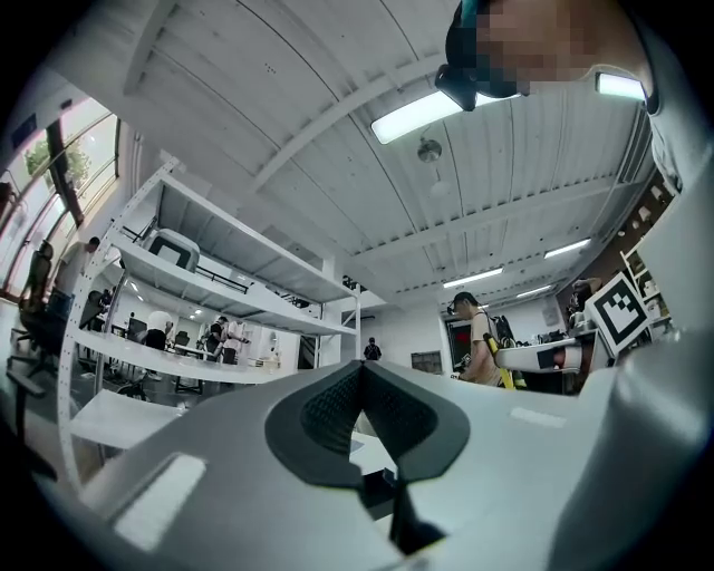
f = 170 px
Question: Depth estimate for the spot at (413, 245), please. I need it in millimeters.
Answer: The estimated depth of the spot at (413, 245) from the camera is 2376 millimeters.

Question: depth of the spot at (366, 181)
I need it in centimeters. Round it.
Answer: Seen from the camera, the spot at (366, 181) lies at a depth of 165 centimeters.

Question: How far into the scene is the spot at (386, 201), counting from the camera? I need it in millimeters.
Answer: The spot at (386, 201) lies at roughly 1883 millimeters from the camera.

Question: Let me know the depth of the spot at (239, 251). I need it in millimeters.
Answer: The spot at (239, 251) sits 1095 millimeters from the camera.

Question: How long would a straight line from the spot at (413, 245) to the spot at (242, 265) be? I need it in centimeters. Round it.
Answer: The direct distance between the spot at (413, 245) and the spot at (242, 265) works out to 215 centimeters.

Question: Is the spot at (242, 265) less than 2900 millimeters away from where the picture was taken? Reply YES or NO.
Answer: YES

